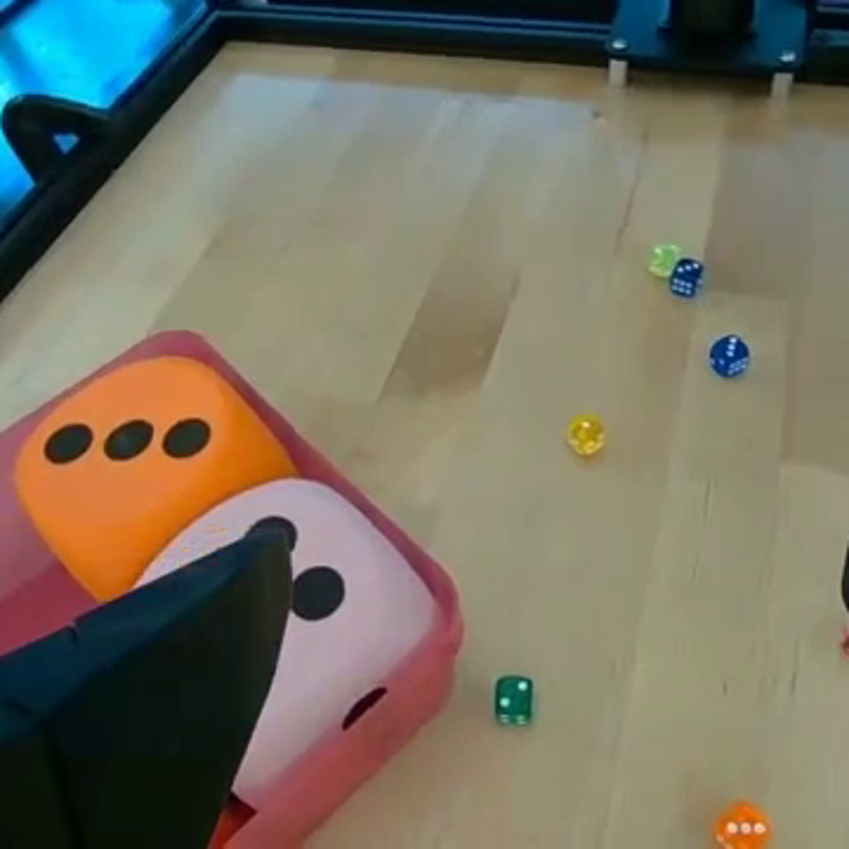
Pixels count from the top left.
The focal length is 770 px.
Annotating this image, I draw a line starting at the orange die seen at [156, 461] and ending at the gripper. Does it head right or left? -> right
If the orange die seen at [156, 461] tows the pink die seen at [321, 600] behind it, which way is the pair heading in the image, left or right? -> left
